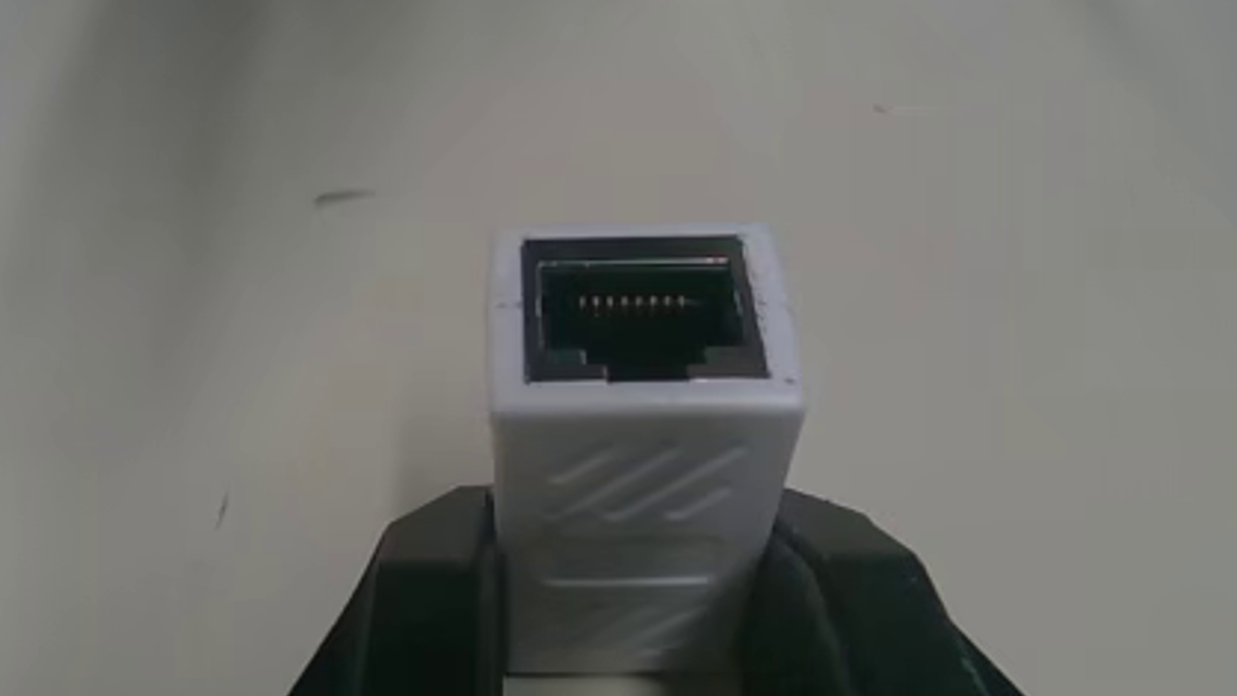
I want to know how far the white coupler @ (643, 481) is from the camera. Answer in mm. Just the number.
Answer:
80
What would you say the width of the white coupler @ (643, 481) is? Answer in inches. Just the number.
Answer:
0.8
